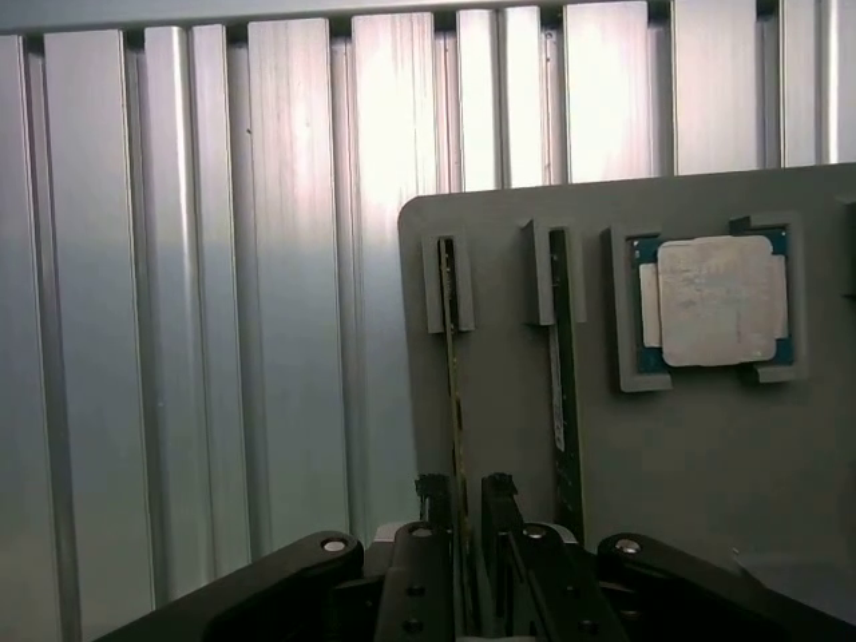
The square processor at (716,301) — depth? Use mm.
Seen from the camera, the square processor at (716,301) lies at a depth of 175 mm.
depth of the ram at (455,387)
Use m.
The ram at (455,387) appears at a camera distance of 0.182 m.
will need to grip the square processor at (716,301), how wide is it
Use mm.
The estimated width of the square processor at (716,301) is 43 mm.
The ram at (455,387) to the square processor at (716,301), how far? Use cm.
The distance from the ram at (455,387) to the square processor at (716,301) is 9.2 cm.
